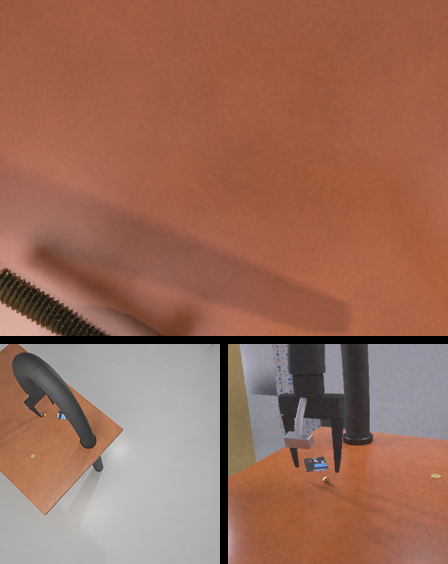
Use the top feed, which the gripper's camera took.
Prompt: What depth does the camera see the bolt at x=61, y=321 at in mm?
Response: It's about 104 millimeters away.

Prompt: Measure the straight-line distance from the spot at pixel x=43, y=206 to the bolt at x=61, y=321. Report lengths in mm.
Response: 23 millimeters or so.

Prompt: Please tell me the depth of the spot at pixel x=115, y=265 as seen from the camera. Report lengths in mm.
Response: Around 110 millimeters.

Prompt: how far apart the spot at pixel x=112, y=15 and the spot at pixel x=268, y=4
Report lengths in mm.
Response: ~29 millimeters

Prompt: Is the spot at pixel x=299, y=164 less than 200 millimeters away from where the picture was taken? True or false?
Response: true

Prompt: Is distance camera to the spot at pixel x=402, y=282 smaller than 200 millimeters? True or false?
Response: true

